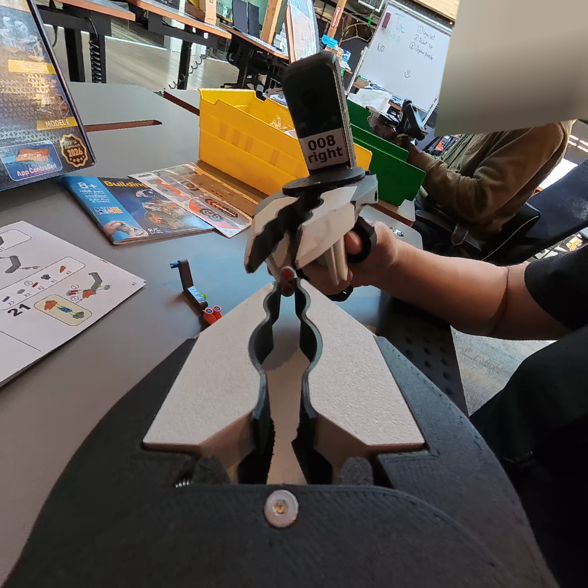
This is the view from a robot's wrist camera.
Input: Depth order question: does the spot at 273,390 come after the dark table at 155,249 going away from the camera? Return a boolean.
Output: false
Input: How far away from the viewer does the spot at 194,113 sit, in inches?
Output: 27.9
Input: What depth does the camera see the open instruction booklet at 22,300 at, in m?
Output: 0.208
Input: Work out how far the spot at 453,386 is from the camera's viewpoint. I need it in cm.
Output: 29.2
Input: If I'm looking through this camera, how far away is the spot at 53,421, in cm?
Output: 16.3
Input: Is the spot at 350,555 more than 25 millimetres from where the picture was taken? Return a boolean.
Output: true
